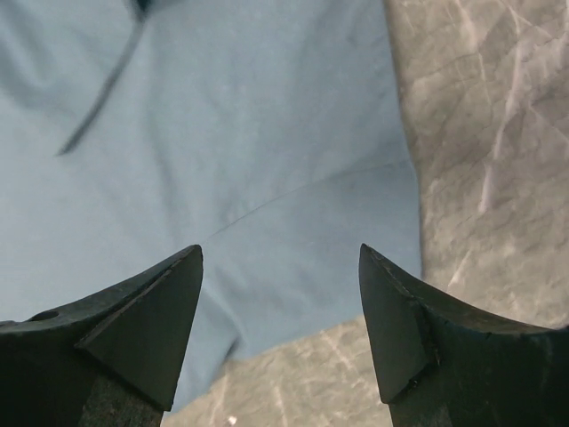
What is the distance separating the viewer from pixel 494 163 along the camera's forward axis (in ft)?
0.584

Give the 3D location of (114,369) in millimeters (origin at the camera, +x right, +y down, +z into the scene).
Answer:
(-39, 35, 77)

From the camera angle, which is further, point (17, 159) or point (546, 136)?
point (17, 159)

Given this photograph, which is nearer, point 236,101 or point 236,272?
point 236,101

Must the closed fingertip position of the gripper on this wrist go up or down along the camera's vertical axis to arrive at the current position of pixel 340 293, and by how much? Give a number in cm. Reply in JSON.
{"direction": "down", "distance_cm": 3.3}

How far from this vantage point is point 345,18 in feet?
0.575

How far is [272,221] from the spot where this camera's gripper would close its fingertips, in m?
0.071

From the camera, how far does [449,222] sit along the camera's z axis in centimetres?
19.2

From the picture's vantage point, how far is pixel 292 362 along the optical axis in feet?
0.808

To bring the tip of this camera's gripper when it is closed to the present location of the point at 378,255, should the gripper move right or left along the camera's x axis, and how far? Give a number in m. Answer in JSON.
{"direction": "right", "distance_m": 0.037}

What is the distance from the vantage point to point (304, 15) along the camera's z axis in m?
0.180

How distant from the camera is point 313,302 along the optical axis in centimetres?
22.8

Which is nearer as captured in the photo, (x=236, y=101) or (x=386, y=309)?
(x=386, y=309)

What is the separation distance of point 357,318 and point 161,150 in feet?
0.543

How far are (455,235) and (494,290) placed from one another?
0.040m

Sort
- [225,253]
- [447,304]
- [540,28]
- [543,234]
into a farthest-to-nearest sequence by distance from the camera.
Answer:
[225,253]
[543,234]
[540,28]
[447,304]

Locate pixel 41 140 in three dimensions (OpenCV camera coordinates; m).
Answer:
(-0.179, -0.051, 0.246)

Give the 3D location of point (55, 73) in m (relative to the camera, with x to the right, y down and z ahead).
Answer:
(-0.156, -0.091, 0.228)

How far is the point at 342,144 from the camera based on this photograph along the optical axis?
19.5 centimetres

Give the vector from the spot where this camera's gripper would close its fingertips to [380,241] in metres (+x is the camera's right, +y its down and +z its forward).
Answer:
(0.057, -0.001, 0.055)

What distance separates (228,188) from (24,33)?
0.551 ft

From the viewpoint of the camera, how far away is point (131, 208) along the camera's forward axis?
0.244 m

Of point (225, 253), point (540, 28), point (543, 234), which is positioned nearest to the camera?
point (540, 28)

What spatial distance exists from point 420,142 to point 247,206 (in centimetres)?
10.8

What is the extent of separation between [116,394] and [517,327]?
85 millimetres

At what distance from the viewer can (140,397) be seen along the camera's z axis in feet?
0.295

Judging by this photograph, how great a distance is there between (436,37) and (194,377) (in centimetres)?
28.1
